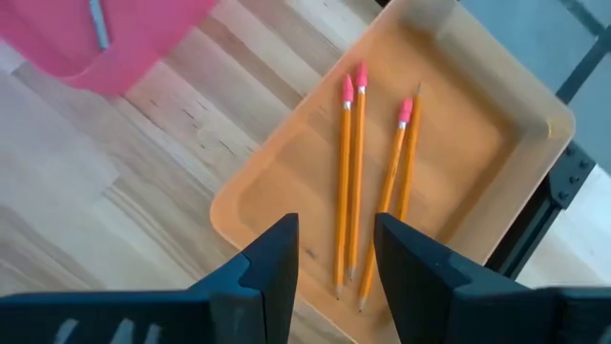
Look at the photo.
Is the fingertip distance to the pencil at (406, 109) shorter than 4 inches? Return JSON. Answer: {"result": false}
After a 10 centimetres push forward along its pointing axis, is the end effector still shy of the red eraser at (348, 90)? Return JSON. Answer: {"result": true}
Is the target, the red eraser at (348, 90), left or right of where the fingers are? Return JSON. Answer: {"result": "right"}
